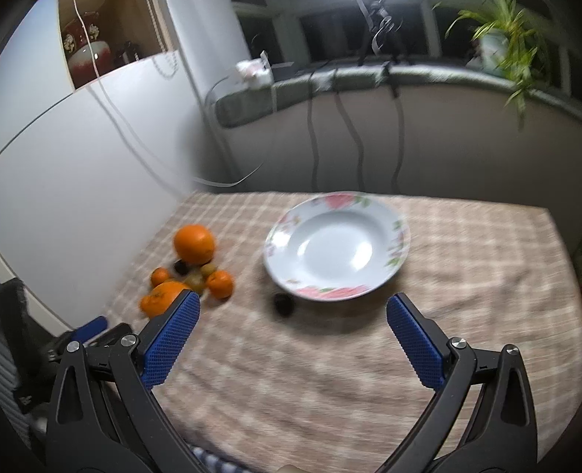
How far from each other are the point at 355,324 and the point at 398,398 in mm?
94

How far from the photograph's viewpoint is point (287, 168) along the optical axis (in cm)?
56.9

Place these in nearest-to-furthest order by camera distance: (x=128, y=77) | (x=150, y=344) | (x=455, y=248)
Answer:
(x=150, y=344)
(x=455, y=248)
(x=128, y=77)

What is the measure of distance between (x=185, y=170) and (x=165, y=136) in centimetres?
10.9

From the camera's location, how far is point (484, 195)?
37.0 cm

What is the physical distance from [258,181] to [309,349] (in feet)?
1.74

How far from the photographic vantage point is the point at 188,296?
0.320ft

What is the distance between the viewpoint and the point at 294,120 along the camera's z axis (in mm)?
461

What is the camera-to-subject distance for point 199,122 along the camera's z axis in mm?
539

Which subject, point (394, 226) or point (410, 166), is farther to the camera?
point (410, 166)

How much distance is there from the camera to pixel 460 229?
0.851 feet

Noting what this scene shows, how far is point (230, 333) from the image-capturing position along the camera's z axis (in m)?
0.25

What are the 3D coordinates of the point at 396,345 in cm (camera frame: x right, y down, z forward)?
(10.4, 10.9, 18.8)

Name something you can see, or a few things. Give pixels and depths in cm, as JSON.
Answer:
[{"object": "white floral plate", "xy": [337, 250], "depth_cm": 29.5}, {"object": "lone dark fruit", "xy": [283, 303], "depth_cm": 25.1}]

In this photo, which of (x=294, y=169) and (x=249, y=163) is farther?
(x=249, y=163)

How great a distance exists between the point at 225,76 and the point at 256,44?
0.43 meters

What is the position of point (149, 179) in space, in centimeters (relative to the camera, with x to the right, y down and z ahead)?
(-32.8, -12.9, 44.1)

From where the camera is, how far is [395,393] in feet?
0.50
